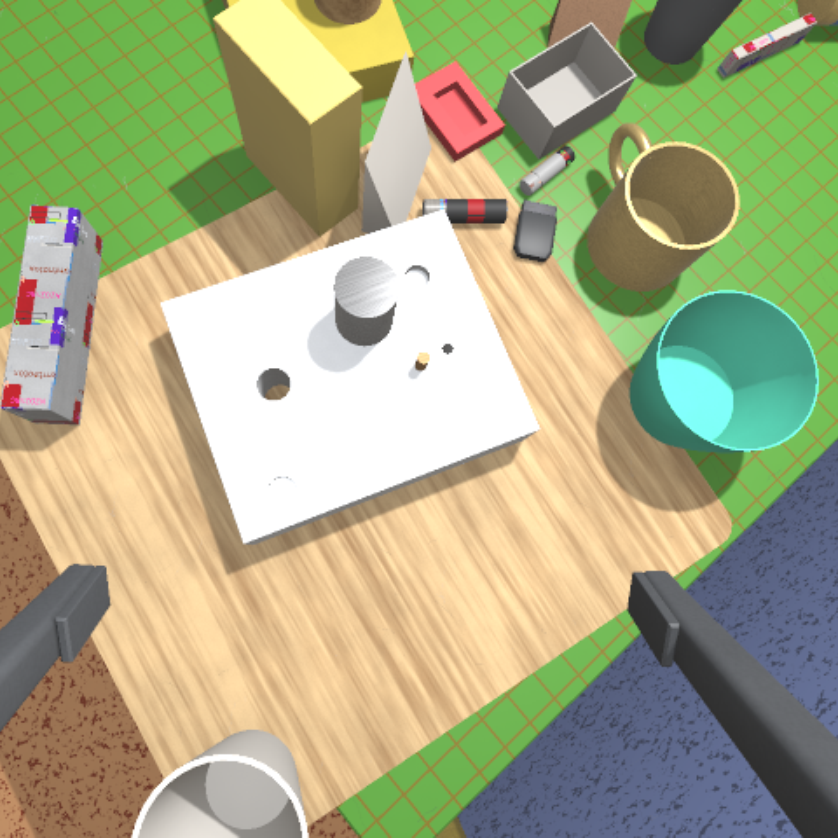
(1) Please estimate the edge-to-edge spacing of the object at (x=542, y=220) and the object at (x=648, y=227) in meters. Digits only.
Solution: 0.028
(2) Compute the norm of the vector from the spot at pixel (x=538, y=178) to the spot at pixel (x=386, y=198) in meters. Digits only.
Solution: 0.134
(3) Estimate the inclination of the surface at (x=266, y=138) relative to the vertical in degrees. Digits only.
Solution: 0
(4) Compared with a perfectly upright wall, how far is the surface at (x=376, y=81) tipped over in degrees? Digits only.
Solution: 0
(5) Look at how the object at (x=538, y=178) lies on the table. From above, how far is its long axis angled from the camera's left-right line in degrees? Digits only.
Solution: 42
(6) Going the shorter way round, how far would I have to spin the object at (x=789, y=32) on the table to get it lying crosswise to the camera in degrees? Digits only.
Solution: 29
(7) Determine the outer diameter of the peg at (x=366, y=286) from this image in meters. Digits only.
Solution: 0.040
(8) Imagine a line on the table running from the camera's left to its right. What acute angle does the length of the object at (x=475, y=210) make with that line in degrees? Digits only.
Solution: 2
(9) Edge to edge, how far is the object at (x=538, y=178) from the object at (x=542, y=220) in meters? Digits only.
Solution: 0.007
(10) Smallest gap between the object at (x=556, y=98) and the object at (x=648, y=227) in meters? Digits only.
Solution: 0.028
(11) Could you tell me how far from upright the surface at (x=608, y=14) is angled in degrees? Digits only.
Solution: 27
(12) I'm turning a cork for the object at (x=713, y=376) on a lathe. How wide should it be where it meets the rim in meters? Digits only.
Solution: 0.107
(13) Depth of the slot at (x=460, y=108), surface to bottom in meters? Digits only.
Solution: 0.009
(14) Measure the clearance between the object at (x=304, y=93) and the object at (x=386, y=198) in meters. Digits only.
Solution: 0.009
